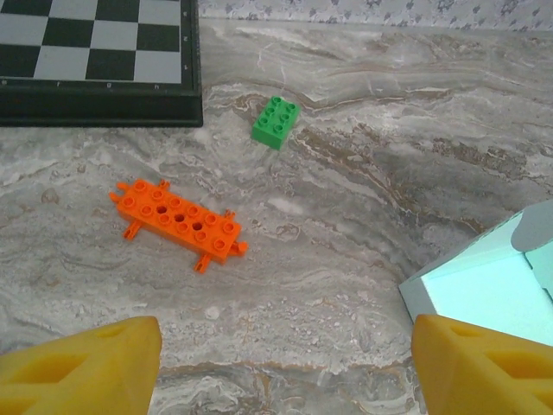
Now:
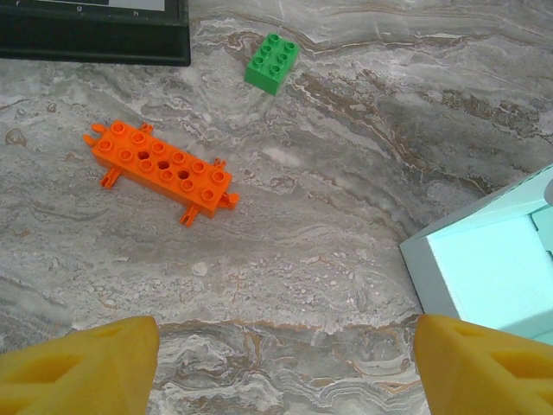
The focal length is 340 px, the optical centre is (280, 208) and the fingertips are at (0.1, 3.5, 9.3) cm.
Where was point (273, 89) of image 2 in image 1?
[277, 145]
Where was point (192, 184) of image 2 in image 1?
[205, 235]
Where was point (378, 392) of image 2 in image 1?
out of view
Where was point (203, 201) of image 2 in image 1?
[215, 250]
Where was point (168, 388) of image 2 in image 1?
out of view
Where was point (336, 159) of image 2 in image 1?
[336, 207]
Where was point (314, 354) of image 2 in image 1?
[321, 394]
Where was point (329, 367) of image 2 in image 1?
[335, 407]
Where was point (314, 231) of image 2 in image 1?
[318, 275]
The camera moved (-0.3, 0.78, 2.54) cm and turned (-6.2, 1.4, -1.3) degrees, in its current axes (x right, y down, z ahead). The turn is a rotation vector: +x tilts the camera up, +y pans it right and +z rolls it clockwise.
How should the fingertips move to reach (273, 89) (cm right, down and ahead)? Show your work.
In image 1: (277, 145)
Lens distortion: small
Without the rotation = (277, 145) rotated by (6.2, -1.4, 1.3) degrees = (270, 106)
Parallax in y = 106 - 89 = 17 px
Pixels from centre = 106 - 208 = -102 px
Depth = (focal length * move down - pixels from centre * move ahead) / parallax = (340 * 0.78 - (-102) * 2.54) / 17 = (265.2 - (-259.08)) / 17 = 524.28 / 17 = 30.8 cm
Right of the camera = (x - centre x) * depth / focal length = (273 - 280) * 30.8 / 340 = -0.6 cm
Down from the camera = (y - centre y) * depth / focal length = (89 - 208) * 30.8 / 340 = -10.8 cm
Offset = (right, down, depth) - fingertips = (-0.6, -10.8, 30.8) - (0.1, 3.5, 9.3) = (-0.7, -14.3, 21.5) cm
Between the fingers? no
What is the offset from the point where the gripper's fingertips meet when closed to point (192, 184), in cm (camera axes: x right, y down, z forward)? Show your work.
In image 1: (205, 235)
Lens distortion: small
Without the rotation = (205, 235) rotated by (6.2, -1.4, 1.3) degrees = (196, 196)
Parallax in y = 196 - 184 = 12 px
Pixels from centre = 196 - 208 = -12 px
Depth = (focal length * move down - pixels from centre * move ahead) / parallax = (340 * 0.78 - (-12) * 2.54) / 12 = (265.2 - (-30.48)) / 12 = 295.68 / 12 = 24.6 cm
Right of the camera = (x - centre x) * depth / focal length = (192 - 280) * 24.6 / 340 = -6.4 cm
Down from the camera = (y - centre y) * depth / focal length = (184 - 208) * 24.6 / 340 = -1.7 cm
Offset = (right, down, depth) - fingertips = (-6.4, -1.7, 24.6) - (0.1, 3.5, 9.3) = (-6.5, -5.2, 15.3) cm
Between the fingers? no
